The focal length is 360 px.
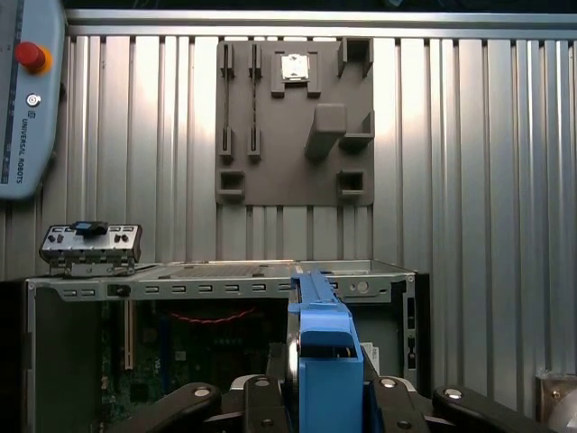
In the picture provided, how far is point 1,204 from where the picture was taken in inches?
18.31

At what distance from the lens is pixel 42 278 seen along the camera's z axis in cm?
31.5

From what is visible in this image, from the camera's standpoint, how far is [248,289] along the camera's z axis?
0.295 m

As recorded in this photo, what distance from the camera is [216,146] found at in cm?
46.8

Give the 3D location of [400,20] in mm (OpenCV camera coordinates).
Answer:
(154, -274, 482)

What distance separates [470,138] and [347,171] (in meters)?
0.190

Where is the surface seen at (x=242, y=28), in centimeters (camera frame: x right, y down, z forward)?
(-6.1, -26.1, 47.9)

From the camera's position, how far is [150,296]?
0.293 metres

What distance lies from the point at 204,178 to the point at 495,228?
1.293ft

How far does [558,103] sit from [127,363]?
66.2cm

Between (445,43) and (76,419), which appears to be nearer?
(76,419)

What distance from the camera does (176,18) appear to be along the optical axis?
478 mm

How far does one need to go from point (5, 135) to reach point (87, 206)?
124 mm

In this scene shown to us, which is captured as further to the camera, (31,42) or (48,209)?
(48,209)

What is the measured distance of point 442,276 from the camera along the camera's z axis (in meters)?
0.471

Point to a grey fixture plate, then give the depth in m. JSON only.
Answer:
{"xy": [293, 118], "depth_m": 0.468}

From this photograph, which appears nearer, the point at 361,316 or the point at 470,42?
the point at 361,316

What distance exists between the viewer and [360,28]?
48.2 cm

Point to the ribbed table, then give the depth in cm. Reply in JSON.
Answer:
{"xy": [487, 180], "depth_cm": 47.7}
